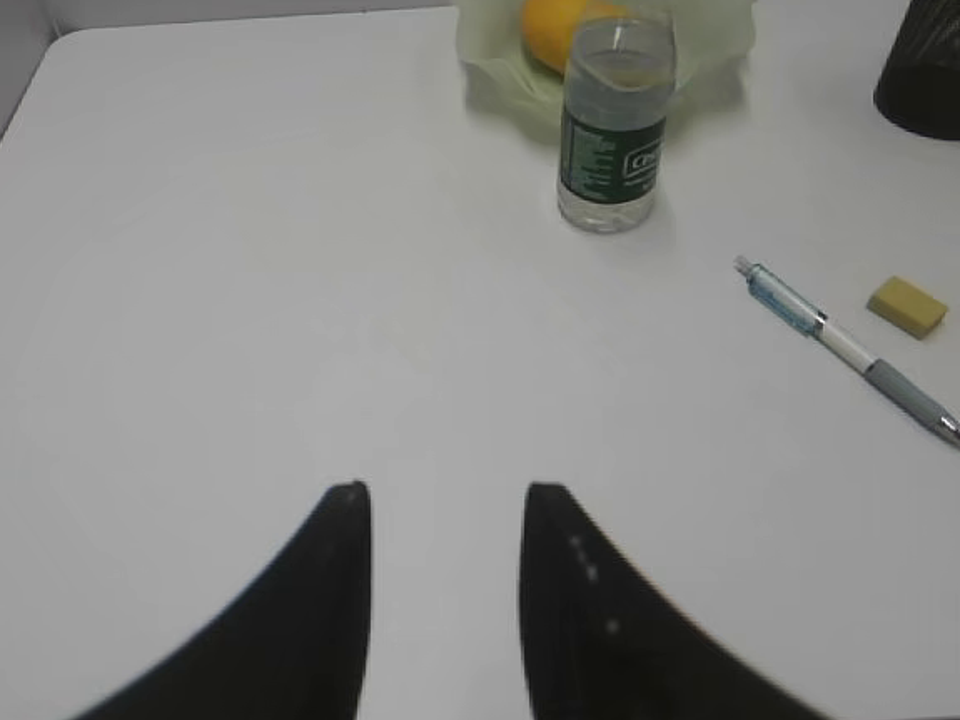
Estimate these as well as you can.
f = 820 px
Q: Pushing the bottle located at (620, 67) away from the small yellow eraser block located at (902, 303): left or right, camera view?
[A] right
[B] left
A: B
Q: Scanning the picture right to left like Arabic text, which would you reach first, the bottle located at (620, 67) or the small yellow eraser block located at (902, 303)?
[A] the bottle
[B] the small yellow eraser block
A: B
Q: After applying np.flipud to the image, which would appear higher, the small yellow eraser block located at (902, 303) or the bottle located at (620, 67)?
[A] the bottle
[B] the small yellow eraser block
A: B
